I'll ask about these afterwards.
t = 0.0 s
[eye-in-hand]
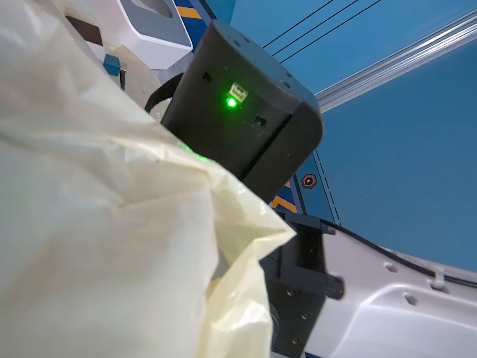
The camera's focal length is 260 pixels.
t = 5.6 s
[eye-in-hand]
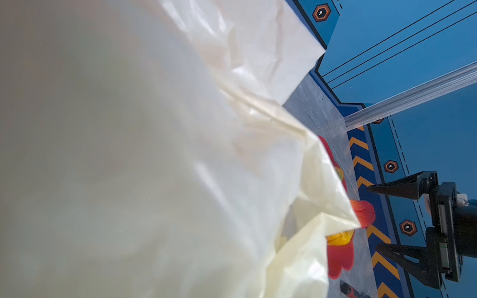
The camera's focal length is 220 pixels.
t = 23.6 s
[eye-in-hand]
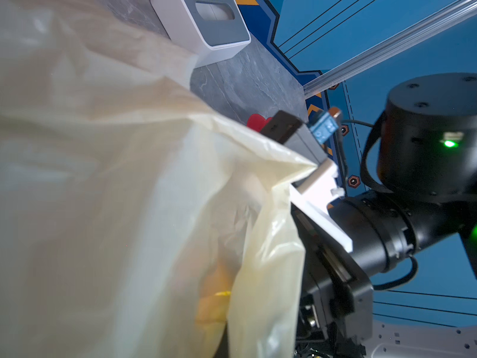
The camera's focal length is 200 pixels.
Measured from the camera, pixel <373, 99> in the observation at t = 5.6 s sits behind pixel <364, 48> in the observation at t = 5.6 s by 172 mm.
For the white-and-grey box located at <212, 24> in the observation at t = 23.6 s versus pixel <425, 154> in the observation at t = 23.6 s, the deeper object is the white-and-grey box located at <212, 24> in the observation at t = 23.6 s.
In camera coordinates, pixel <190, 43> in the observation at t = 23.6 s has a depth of 343 mm.
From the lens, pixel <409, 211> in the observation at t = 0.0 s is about 699 mm away.
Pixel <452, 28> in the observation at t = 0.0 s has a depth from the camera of 763 mm.
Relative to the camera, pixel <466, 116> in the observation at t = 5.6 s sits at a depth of 630 mm.
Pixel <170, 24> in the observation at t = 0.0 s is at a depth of 411 mm.
